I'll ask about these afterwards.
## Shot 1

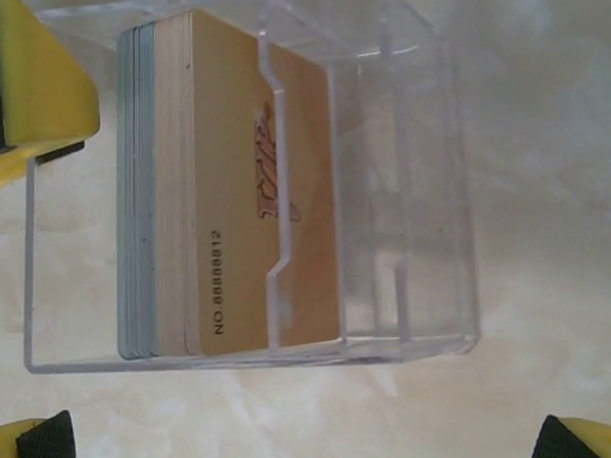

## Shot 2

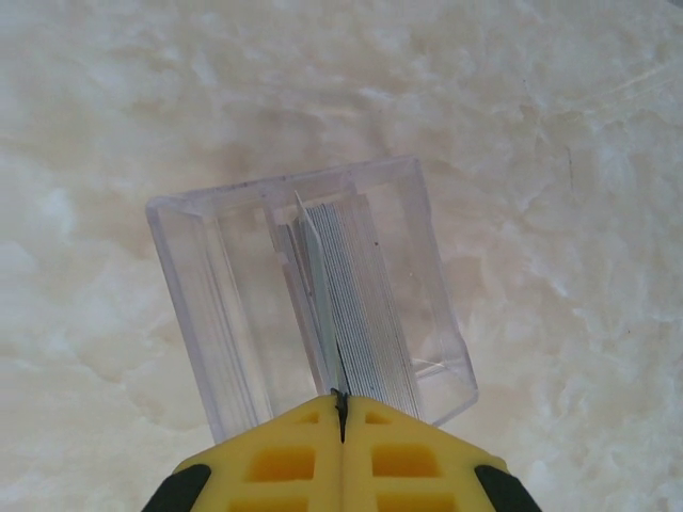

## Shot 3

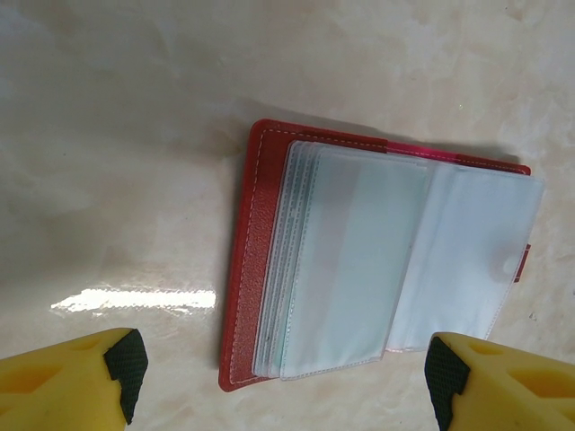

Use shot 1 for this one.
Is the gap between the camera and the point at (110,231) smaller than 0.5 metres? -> Yes
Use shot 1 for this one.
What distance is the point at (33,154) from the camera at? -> I'd estimate 0.130 metres.
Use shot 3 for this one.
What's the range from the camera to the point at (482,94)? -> Maybe 0.161 metres.
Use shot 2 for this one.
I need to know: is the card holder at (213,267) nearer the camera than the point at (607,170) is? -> Yes
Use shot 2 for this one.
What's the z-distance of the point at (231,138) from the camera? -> The point at (231,138) sits about 0.184 metres away.
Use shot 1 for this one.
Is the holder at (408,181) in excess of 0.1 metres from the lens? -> Yes
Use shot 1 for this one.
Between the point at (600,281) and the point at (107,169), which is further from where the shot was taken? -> The point at (107,169) sits farther back.
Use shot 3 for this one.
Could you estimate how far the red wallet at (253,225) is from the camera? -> About 0.122 metres.
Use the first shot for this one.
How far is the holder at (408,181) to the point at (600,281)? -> About 0.067 metres apart.
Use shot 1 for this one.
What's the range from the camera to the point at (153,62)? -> It's roughly 0.131 metres from the lens.
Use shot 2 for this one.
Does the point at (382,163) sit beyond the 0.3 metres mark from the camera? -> No
